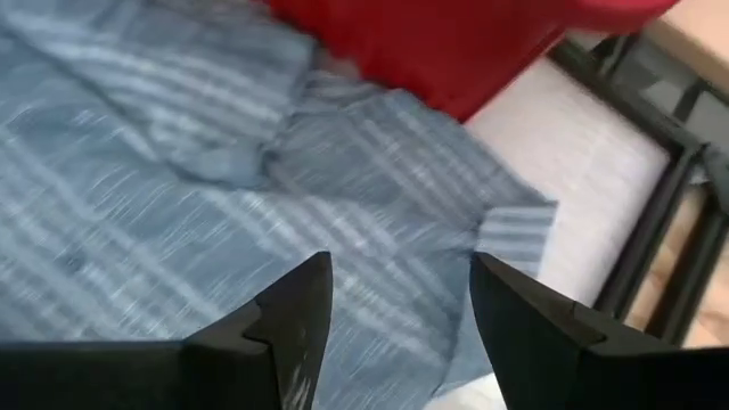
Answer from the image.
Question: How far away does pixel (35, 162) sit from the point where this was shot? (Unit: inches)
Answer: 10.5 inches.

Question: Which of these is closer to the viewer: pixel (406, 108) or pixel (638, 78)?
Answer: Pixel (406, 108).

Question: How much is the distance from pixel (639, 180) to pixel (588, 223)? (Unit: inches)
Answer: 3.2 inches.

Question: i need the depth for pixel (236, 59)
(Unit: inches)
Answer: 11.7 inches.

